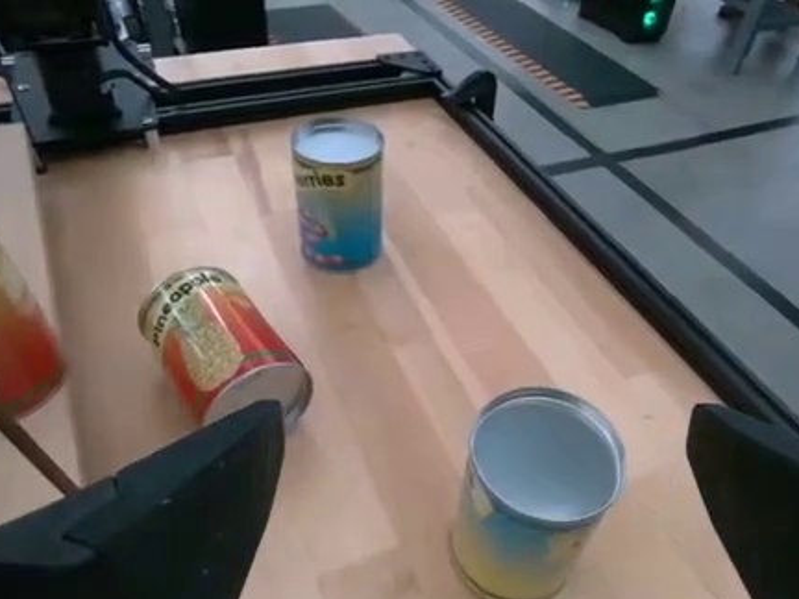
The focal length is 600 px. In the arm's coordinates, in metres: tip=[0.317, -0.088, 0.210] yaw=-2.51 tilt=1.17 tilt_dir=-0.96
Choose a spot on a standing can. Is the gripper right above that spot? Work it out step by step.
Standing can: pixel (542, 490)
Where the gripper would land: below the image
Offset right in the image ≈ 0.041 m
Offset up in the image ≈ 0.068 m
Image right, in the arm's axes = (cos(yaw), sin(yaw)) = (cos(-2.51), sin(-2.51)) = (-0.807, -0.590)
Image up, in the arm's axes = (-sin(yaw), cos(yaw)) = (0.590, -0.807)
Move = offset right × image right + offset up × image up = 0.041 × (-0.807, -0.590) + 0.068 × (0.590, -0.807) = (0.007, -0.079) m
Goal = tip + move = (0.317, -0.088) + (0.007, -0.079) = (0.324, -0.167) m
Length of the move = √(0.007² + (-0.079)²) = 0.079 m
Lined up (within 0.02 m)? 0.079 ≥ 0.02, so no
